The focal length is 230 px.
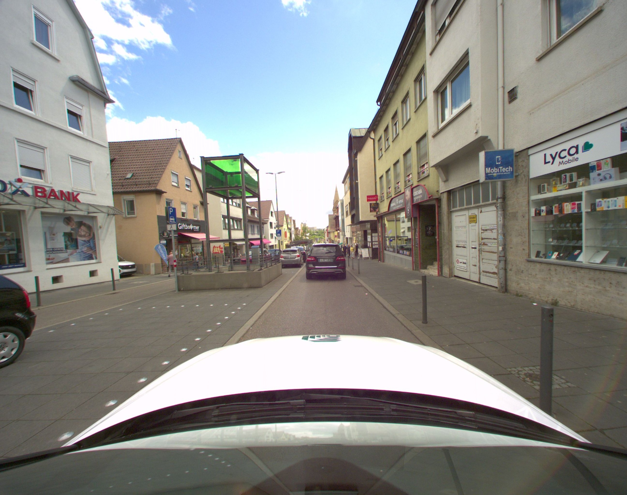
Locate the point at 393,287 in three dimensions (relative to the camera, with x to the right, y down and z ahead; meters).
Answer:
(2.59, 1.39, 8.06)

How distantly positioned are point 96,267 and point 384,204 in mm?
17726

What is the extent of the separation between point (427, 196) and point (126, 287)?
14412 millimetres

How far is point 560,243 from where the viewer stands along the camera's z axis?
582 cm

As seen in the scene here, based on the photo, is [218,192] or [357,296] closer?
[357,296]

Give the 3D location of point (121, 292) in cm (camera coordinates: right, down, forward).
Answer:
(-877, 203, 1048)

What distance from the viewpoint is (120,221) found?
1782cm

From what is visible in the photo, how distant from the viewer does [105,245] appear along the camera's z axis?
13.4 meters

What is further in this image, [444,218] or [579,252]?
[444,218]

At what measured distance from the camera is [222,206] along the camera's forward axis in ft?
98.3

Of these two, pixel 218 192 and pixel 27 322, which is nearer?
pixel 27 322

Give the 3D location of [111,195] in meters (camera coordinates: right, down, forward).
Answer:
(-12.21, -2.96, 13.88)

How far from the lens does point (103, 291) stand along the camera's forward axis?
10599 millimetres

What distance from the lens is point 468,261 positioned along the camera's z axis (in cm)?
772

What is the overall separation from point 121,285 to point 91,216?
4200 mm

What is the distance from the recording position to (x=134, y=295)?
29.7 ft

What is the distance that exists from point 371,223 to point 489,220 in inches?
598

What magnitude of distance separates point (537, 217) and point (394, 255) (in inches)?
392

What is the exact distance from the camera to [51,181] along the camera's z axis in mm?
10879

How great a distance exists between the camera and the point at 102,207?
13.3 metres

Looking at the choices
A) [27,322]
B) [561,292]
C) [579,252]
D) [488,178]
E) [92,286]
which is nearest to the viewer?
[27,322]

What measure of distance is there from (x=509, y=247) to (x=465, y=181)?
2.56 m

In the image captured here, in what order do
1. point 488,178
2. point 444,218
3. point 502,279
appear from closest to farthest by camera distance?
point 488,178 → point 502,279 → point 444,218
